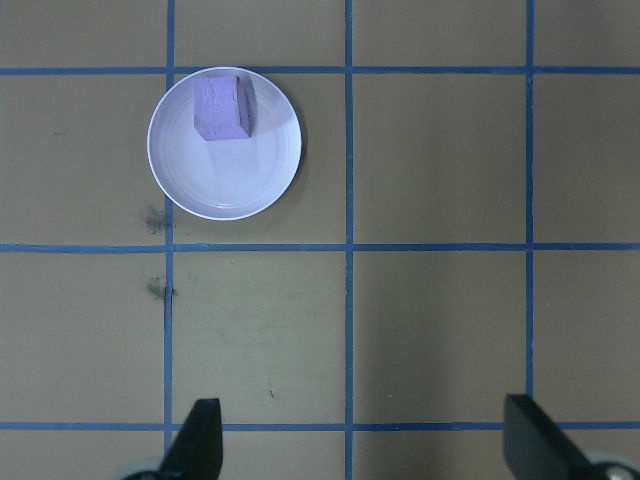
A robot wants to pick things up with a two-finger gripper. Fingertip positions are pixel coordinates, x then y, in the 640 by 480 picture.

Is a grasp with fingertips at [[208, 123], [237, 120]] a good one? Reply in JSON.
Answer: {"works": false, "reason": "too_narrow"}

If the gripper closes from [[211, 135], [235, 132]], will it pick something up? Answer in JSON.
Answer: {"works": false, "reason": "too_narrow"}

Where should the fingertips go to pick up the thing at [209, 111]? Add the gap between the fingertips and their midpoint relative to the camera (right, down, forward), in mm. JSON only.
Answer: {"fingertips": [[191, 117], [255, 114]], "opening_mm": 81, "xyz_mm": [-130, -154, 586]}

